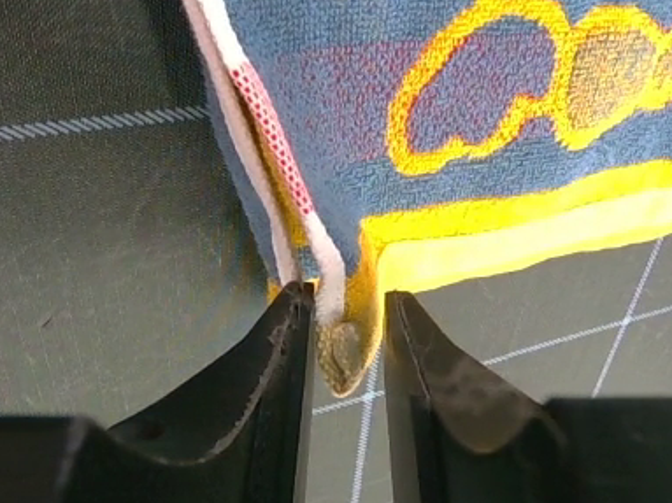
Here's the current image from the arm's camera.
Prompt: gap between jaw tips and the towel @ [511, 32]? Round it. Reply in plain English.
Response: Distance from the claw tips to the towel is estimated at 7 centimetres.

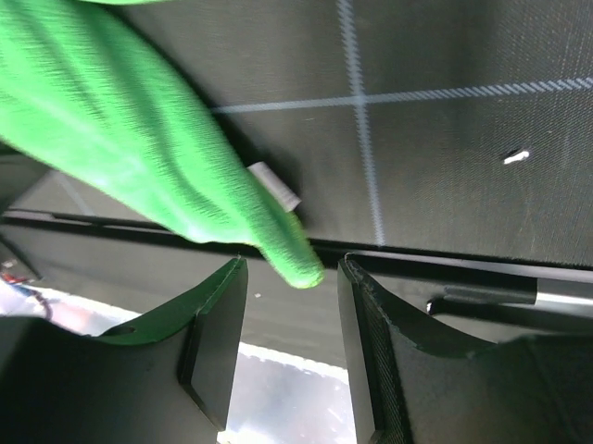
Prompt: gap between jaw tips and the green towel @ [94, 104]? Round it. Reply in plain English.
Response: Distance from the claw tips to the green towel is estimated at 10 centimetres.

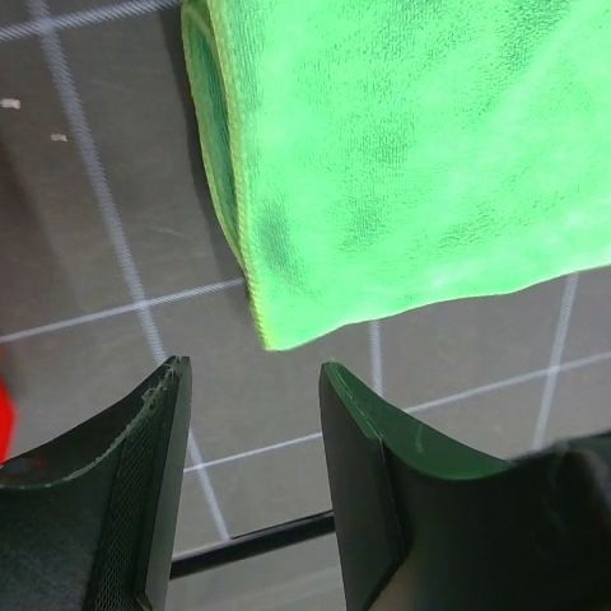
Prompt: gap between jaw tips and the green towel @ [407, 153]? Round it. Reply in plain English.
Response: Distance from the claw tips to the green towel is estimated at 10 centimetres.

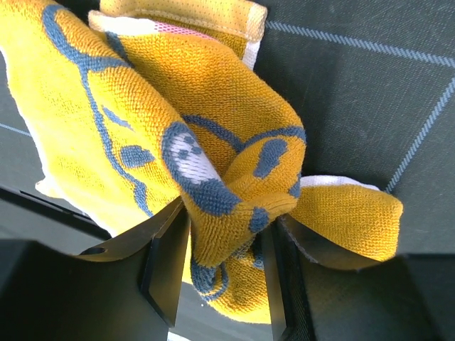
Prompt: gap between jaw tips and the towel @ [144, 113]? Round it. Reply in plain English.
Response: Distance from the claw tips to the towel @ [144, 113] is estimated at 7 centimetres.

